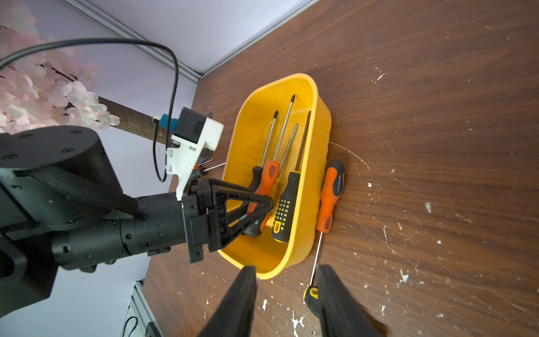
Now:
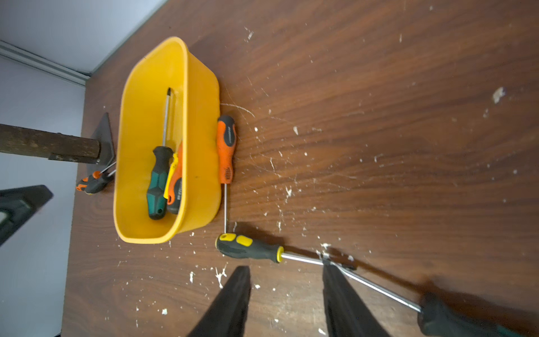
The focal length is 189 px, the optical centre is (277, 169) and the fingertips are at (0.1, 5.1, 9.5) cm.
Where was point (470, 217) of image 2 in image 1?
out of view
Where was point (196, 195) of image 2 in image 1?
[298, 241]
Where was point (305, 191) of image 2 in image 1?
[430, 287]
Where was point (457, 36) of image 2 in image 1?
out of view
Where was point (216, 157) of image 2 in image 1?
[318, 200]
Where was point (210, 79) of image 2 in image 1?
[327, 118]
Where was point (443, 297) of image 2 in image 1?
out of view
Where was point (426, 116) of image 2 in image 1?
out of view
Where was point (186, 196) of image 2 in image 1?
[293, 243]
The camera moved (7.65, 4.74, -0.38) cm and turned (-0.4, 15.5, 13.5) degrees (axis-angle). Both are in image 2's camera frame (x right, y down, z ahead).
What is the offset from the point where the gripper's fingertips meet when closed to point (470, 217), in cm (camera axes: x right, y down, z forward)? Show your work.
Same point in image 1: out of view, so can't triangulate
Estimated depth ≈ 14.3 cm
Right of the camera ≈ 14.6 cm
Down from the camera ≈ 3.4 cm
Offset = (right, down, depth) − fingertips = (14.6, 3.4, 14.3) − (0.1, 5.1, 9.5) = (14.5, -1.7, 4.8) cm
Is that point where the fingertips would close? no
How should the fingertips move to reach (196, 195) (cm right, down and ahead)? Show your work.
Same point in image 1: (298, 241)
Lens distortion: small
With the camera's turn undone = (298, 241) rotated by (0.4, -15.5, -13.5) degrees = (263, 238)
Parallax in x = 263 − 196 = 67 px
Pixels from centre = 263 − 277 = -14 px
Depth = (focal length × move right − pixels from centre × move ahead) / parallax = (189 × 7.65 − (-14) × (-0.38)) / 67 = (1445.85 − 5.32) / 67 = 1440.53 / 67 = 21.5 cm
Right of the camera ≈ -9.3 cm
Down from the camera ≈ 2.7 cm
Offset = (right, down, depth) − fingertips = (-9.3, 2.7, 21.5) − (0.1, 5.1, 9.5) = (-9.4, -2.4, 12.0) cm
Is that point where the fingertips would close? no
